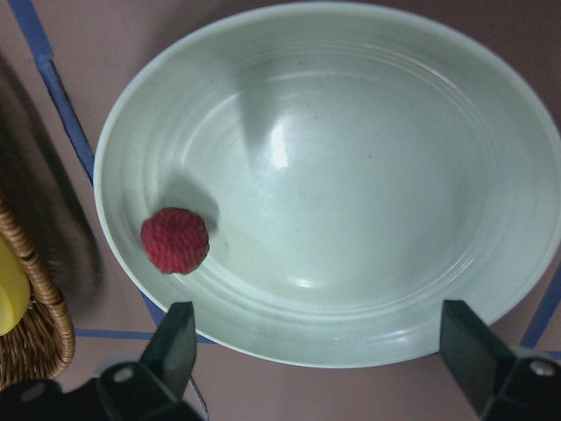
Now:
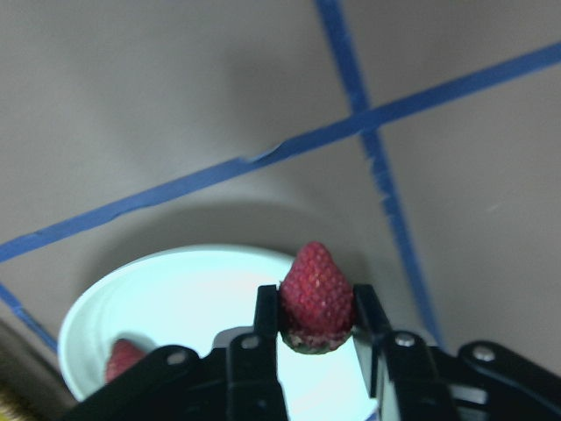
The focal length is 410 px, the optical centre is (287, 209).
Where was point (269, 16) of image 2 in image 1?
out of view
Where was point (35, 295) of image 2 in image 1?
[83, 41]
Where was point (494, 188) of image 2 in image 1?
out of view
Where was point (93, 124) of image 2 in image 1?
out of view
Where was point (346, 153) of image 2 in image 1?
out of view
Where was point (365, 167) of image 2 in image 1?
out of view
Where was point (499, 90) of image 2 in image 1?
out of view
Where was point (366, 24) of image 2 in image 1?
out of view
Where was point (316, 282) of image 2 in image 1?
out of view
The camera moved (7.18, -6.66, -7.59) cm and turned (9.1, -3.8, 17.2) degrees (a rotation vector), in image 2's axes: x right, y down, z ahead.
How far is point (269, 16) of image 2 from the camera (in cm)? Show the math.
Same point in image 1: out of view, so can't triangulate
Depth ≈ 17.1 cm
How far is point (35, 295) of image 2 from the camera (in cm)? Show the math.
Same point in image 1: (83, 41)
Lens distortion: small
Without the rotation = (83, 41) rotated by (-9.1, 3.8, -17.2) degrees = (95, 174)
Shift in y = 174 - 295 = -121 px
Pixels from centre = 174 - 209 = -35 px
Depth = (focal length · move down - pixels from centre · move ahead) / shift = (410 · (-6.66) - (-35) · (-7.59)) / (-121) = (-2730.6 - 265.65) / (-121) = -2996.25 / (-121) = 24.8 cm
